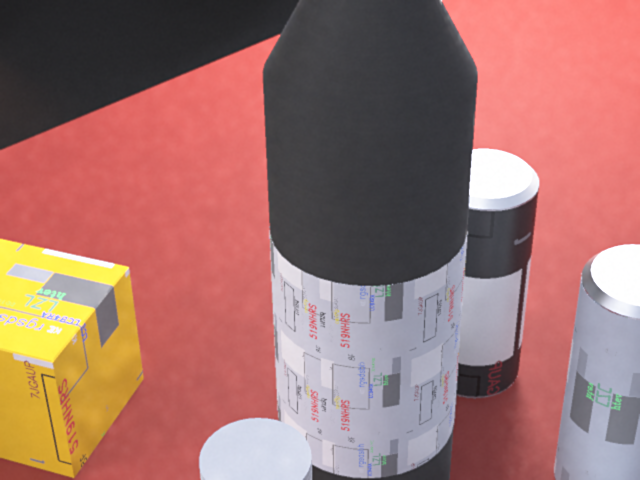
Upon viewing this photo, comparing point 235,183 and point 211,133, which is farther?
point 211,133

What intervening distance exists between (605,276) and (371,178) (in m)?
0.134

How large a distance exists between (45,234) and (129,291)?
17.9 centimetres

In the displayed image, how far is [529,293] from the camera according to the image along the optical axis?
2.461 feet

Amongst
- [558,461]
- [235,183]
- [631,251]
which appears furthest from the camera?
[235,183]

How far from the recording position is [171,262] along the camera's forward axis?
78.1 cm

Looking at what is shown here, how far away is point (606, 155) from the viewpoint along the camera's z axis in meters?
0.878

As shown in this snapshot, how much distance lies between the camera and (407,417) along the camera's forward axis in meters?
0.557

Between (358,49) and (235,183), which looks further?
(235,183)

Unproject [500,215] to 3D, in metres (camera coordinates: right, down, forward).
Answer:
(0.089, -0.012, 0.598)

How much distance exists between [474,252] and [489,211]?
0.086 ft

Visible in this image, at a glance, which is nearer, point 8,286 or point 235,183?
point 8,286

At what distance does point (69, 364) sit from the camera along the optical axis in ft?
1.972

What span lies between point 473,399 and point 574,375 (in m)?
0.111

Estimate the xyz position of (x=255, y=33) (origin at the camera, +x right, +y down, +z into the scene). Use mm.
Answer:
(-129, -414, 2440)

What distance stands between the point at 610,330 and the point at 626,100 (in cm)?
44.4

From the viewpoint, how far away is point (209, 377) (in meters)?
0.692

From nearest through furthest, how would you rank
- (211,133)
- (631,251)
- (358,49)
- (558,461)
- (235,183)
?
(358,49) < (631,251) < (558,461) < (235,183) < (211,133)

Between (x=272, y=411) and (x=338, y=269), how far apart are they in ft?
0.612

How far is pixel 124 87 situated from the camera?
89.23 inches

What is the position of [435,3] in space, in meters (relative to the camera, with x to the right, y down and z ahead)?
(0.045, -0.091, 0.471)

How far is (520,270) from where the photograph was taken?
0.627 metres

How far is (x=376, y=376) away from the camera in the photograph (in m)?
0.537
